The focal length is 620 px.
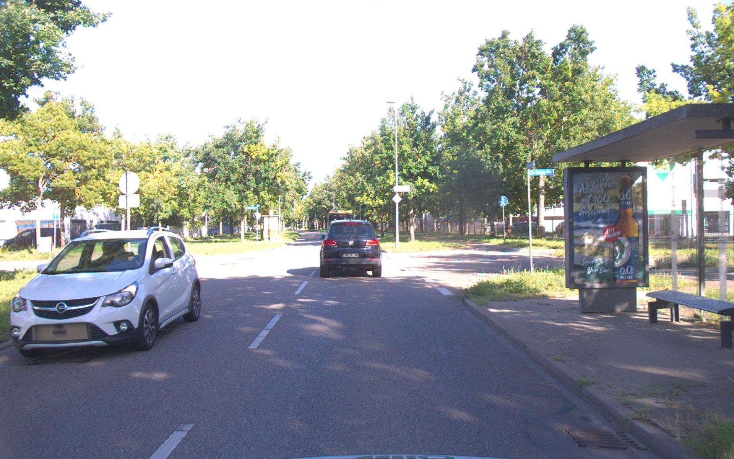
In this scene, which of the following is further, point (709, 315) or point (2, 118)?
point (2, 118)

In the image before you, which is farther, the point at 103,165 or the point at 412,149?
the point at 412,149

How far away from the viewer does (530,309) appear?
35.1ft

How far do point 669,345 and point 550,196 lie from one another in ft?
129

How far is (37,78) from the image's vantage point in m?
12.7

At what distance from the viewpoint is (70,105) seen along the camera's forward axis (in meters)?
43.1

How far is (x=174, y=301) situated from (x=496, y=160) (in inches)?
1246

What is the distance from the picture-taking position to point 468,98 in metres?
52.7

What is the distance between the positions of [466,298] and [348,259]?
507 cm

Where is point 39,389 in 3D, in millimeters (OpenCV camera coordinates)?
(-3383, 1588, 6263)

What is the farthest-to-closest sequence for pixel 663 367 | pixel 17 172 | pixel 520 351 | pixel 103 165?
pixel 17 172
pixel 103 165
pixel 520 351
pixel 663 367

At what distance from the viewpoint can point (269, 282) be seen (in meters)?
17.2

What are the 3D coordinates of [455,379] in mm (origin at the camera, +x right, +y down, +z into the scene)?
(863, 1532, 6453)

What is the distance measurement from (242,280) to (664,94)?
14968mm

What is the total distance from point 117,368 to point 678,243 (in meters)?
8.06

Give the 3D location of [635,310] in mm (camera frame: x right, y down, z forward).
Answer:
(4237, 1300, 9955)

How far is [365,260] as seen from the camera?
1725 cm

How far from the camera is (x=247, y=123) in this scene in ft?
158

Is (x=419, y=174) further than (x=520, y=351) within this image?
Yes

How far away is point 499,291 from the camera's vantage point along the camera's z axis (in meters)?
12.9

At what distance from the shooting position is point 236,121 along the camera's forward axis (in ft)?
167

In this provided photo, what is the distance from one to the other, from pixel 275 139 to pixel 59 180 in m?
16.7

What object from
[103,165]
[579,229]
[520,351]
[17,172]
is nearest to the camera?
[520,351]
